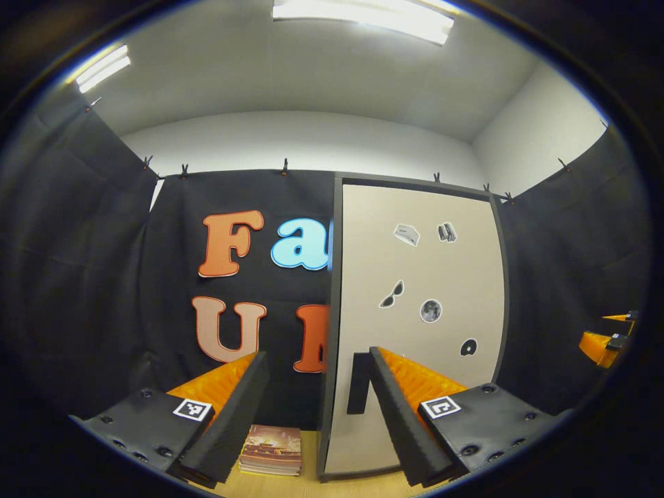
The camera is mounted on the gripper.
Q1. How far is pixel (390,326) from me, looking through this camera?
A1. ~35.4 centimeters

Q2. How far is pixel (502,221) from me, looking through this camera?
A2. ~80.3 centimeters

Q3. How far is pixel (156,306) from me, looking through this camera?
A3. ~64.8 centimeters

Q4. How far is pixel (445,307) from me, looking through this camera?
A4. ~37.4 centimeters

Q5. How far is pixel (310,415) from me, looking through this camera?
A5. ~64.3 centimeters

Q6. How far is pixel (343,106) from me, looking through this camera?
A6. ~161.5 centimeters

